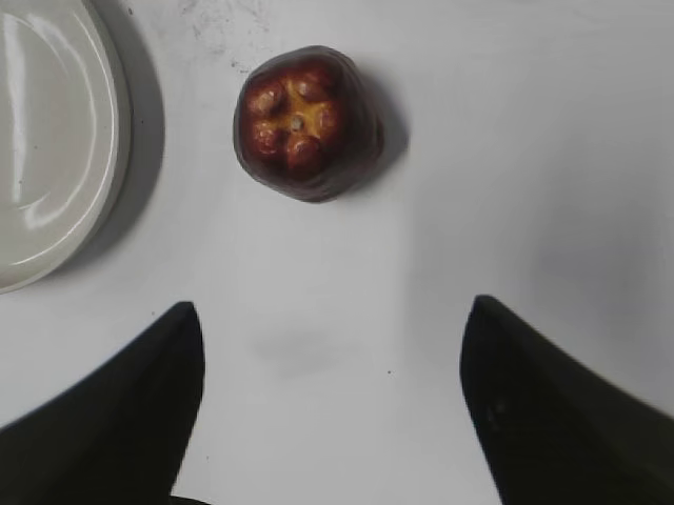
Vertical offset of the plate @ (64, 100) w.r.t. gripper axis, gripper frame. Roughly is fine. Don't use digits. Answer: up: twenty-one millimetres
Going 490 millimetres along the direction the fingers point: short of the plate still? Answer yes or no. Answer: no
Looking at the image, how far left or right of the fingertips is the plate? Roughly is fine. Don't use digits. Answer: left: one hundred forty-six millimetres
